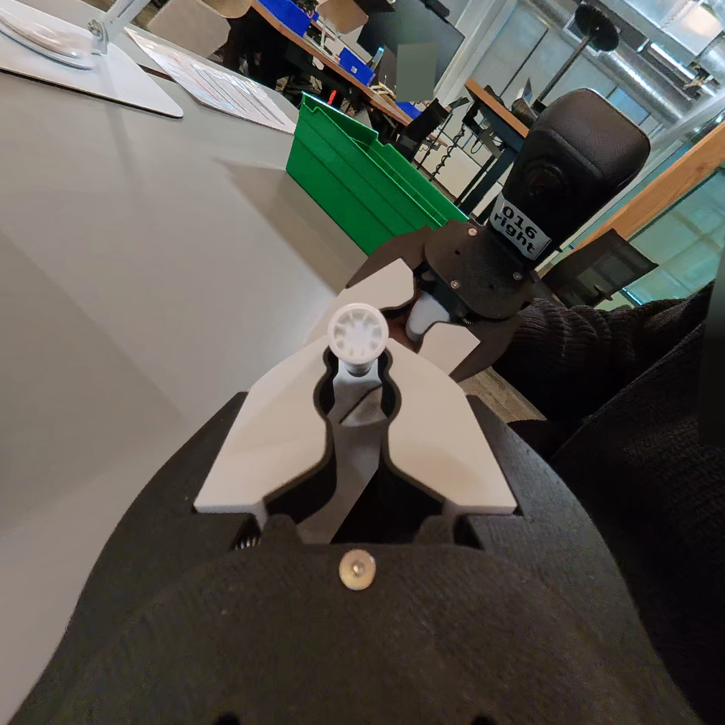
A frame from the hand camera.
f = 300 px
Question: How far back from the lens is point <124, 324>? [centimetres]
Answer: 18.8 cm

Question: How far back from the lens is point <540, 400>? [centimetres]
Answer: 34.3 cm

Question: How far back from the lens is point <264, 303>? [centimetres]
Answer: 26.9 cm

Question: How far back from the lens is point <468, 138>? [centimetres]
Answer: 464.2 cm

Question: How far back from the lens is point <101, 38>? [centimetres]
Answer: 36.4 cm

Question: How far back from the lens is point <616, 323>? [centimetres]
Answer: 32.0 cm

